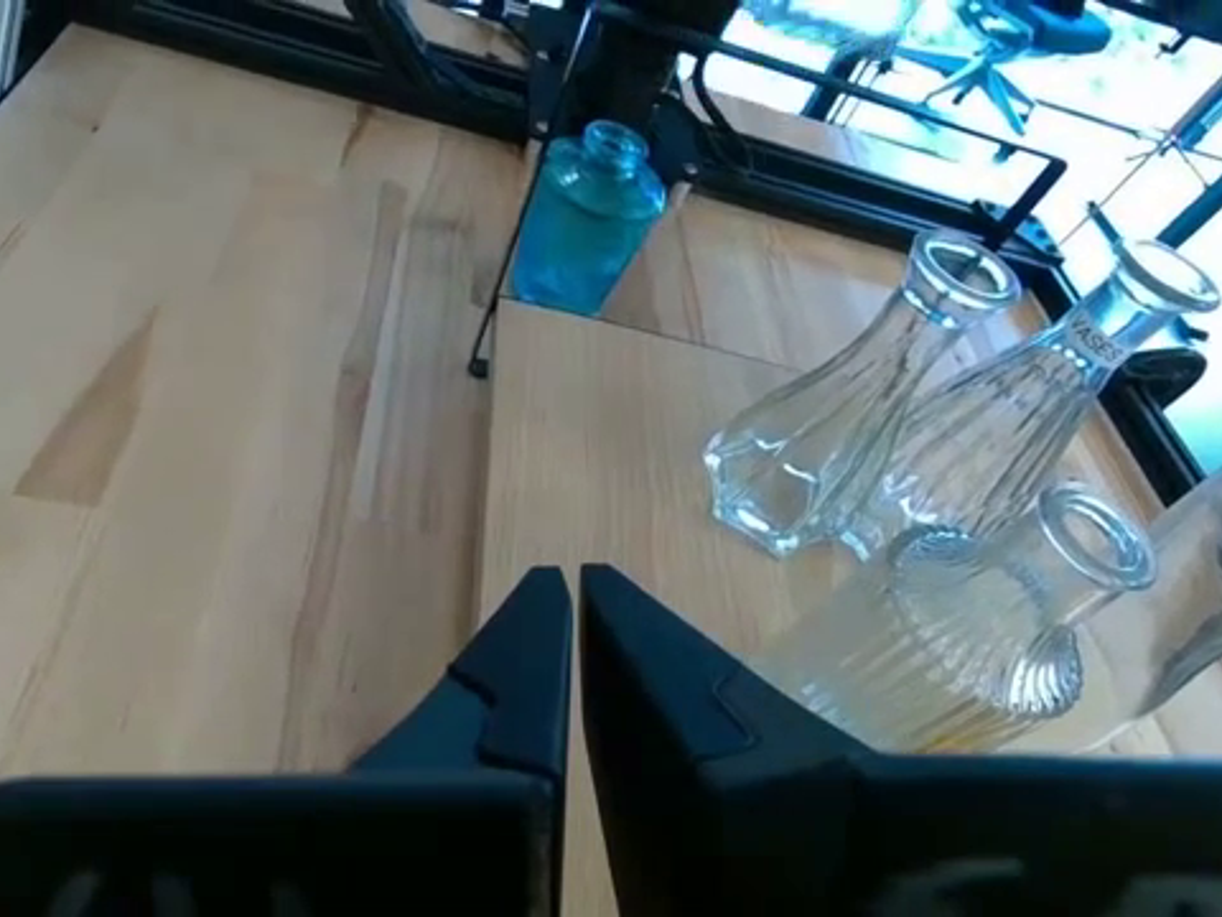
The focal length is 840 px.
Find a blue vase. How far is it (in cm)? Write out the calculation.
Pixel: (594, 207)
Opposite edges: (533, 198), (643, 237)
Size in the image = sqrt((643 - 533)^2 + (237 - 198)^2) = 117 px
True size ≈ 6.0 cm
Distance from the camera = focal length * true size / size in the image = 840 * 6.0 / 117 = 43.1 cm
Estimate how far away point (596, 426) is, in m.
0.356
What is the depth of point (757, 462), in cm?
35.8
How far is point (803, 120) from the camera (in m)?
0.723
